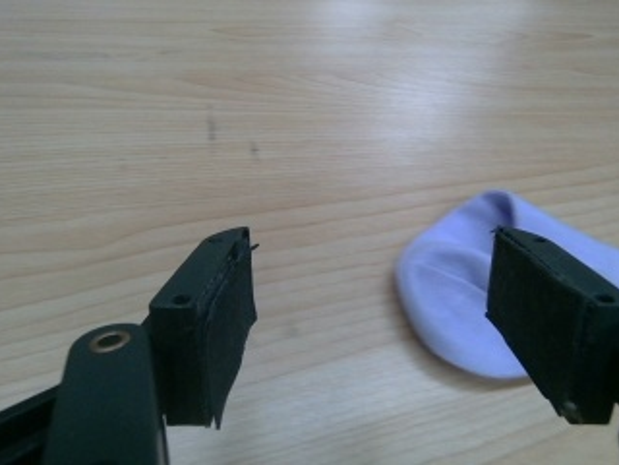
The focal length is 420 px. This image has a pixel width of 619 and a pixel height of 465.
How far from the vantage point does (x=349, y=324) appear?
169 mm

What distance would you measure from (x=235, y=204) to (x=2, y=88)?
0.144 metres

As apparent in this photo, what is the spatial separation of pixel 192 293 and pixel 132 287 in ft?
0.356

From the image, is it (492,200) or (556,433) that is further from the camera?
(492,200)

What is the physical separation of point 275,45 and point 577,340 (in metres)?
0.268

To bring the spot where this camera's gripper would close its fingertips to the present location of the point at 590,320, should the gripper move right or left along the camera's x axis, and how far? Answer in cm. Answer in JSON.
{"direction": "right", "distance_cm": 3.1}

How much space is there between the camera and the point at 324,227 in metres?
0.197

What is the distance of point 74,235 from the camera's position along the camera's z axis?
18.0cm

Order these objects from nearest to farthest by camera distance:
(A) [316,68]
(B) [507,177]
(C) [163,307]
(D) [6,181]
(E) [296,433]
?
(C) [163,307] < (E) [296,433] < (D) [6,181] < (B) [507,177] < (A) [316,68]

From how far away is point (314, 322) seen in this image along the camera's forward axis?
16.8 cm

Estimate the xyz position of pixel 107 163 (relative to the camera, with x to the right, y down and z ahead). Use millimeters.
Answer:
(-96, -33, 205)

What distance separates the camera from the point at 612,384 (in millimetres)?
68

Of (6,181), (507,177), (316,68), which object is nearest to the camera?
(6,181)

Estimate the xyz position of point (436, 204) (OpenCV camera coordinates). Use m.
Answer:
(0.066, -0.015, 0.214)

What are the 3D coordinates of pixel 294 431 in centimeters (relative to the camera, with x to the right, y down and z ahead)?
(-0.5, 6.8, 14.4)

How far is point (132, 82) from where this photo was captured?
0.243m

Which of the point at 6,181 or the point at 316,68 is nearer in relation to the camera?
the point at 6,181

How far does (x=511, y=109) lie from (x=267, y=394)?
24.1cm

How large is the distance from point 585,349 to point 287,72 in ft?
0.788

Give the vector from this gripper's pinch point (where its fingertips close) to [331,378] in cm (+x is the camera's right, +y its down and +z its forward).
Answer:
(-0.7, 4.7, 4.2)

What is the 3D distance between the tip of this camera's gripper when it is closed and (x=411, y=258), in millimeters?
72

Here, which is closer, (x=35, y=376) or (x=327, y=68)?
(x=35, y=376)

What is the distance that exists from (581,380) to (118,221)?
177 millimetres

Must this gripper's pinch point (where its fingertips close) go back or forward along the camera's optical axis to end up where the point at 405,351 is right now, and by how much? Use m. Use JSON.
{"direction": "forward", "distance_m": 0.052}

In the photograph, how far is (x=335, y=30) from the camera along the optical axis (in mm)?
306

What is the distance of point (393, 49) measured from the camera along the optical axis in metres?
0.300

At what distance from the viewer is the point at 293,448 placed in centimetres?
14.0
